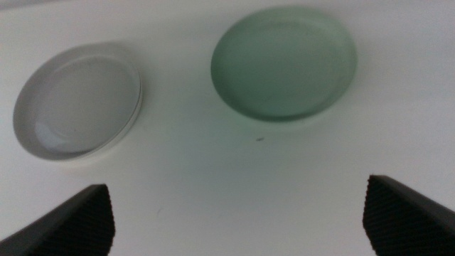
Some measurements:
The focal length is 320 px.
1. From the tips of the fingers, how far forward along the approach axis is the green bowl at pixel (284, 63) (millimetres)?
338 millimetres along the approach axis.
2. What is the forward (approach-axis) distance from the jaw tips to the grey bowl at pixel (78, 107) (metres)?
Still 0.340 metres.
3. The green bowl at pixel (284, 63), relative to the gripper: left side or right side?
Pretty sure it's right.
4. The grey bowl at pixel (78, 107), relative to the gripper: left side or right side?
The answer is left.
